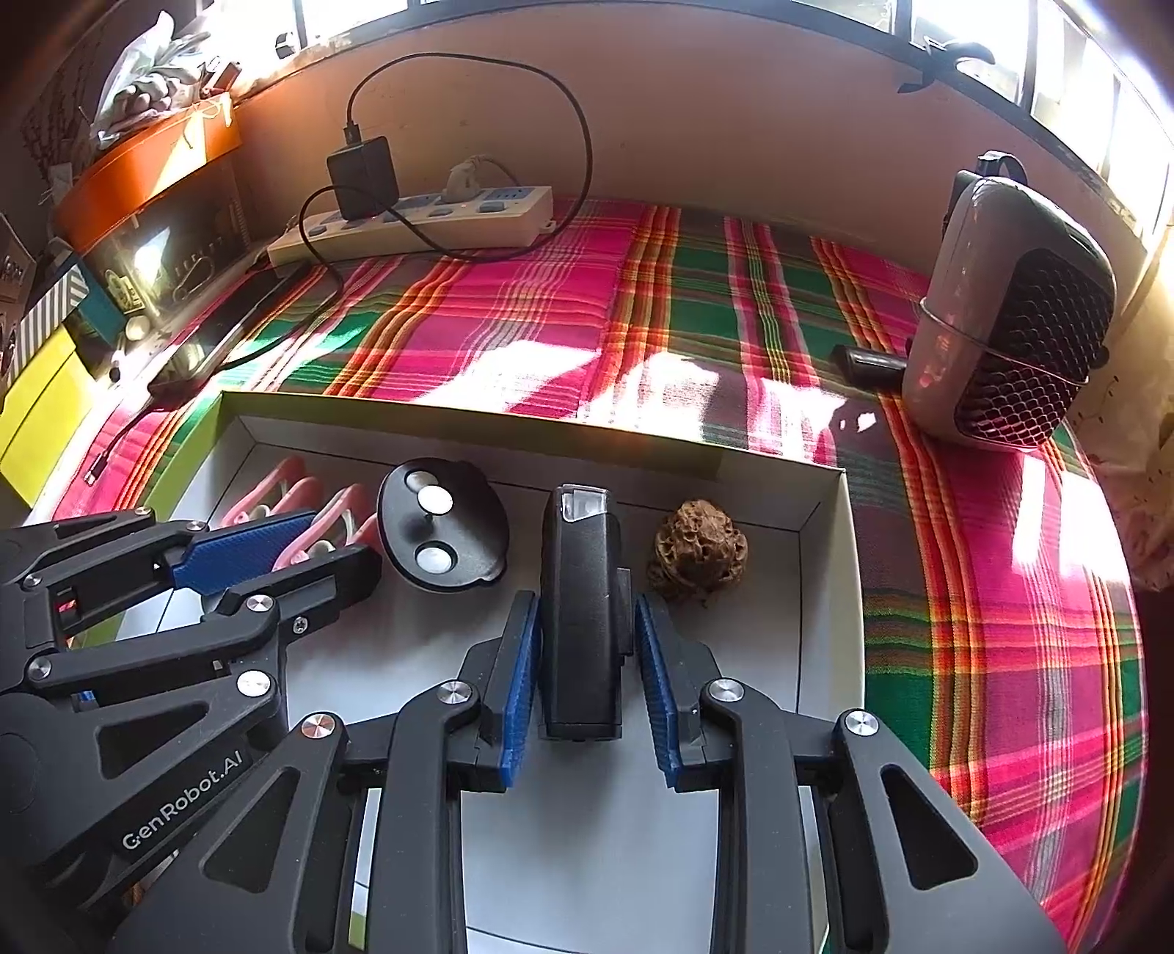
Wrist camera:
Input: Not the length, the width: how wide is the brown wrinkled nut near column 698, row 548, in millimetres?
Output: The brown wrinkled nut near column 698, row 548: about 25 millimetres.
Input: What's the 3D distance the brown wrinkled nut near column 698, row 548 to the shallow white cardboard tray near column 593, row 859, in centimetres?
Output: 8.9 centimetres
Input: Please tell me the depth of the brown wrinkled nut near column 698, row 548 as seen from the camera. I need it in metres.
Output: It's roughly 0.112 metres from the lens.
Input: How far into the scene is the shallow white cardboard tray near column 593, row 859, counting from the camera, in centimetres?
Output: About 8.9 centimetres from the camera.
